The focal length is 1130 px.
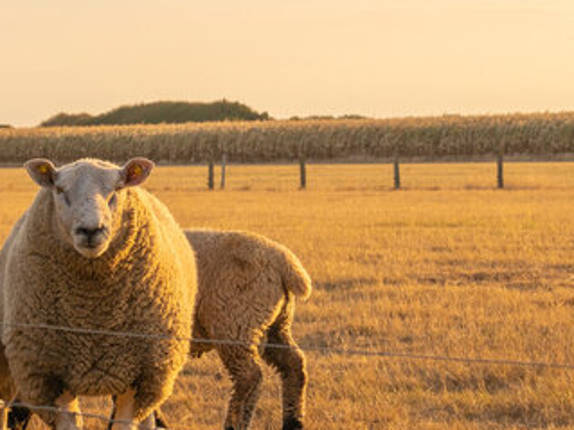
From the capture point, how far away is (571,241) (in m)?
17.1

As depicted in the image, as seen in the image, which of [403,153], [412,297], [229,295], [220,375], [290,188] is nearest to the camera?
[229,295]

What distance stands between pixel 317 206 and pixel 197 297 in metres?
19.8

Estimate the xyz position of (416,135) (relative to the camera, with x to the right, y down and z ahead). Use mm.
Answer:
(6839, -4180, 59306)

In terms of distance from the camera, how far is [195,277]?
21.6 feet

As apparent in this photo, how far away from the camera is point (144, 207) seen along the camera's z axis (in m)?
5.90

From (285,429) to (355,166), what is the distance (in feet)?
148

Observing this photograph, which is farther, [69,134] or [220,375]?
[69,134]

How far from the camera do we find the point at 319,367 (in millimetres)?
8619

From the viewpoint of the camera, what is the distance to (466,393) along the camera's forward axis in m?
7.67

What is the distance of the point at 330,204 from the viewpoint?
27.4 m

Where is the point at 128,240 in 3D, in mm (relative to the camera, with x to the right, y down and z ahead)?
(-795, 126, 5655)

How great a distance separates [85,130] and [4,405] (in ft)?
211

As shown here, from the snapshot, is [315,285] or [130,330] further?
[315,285]

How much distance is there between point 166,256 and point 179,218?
1791 cm

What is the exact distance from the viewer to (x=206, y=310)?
273 inches

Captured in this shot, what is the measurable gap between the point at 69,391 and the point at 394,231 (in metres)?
13.9

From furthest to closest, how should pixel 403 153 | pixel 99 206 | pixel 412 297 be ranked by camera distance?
pixel 403 153
pixel 412 297
pixel 99 206

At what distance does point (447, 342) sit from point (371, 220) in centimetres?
1248

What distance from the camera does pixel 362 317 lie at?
34.9 ft

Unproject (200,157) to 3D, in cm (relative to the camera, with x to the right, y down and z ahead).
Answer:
(-472, -315, 6148)

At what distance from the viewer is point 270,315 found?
700 cm

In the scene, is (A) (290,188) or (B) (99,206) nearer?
(B) (99,206)
